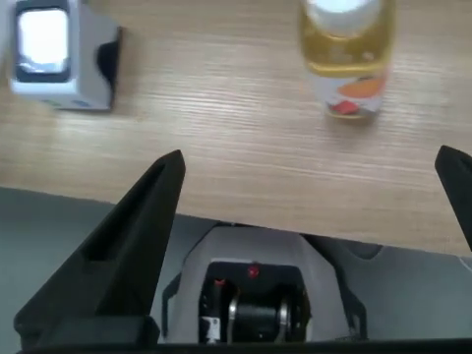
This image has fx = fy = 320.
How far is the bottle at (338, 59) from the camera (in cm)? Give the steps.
Physical size ~ 5.3 cm
Opposite edges: (304, 59), (389, 59)
Size in pixels = 389 - 304 = 85 px
Distance = focal length * physical size / size in pixels = 320 * 5.3 / 85 = 20.0 cm
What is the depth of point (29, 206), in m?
1.339
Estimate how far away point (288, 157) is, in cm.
34.6
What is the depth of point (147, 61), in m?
0.399
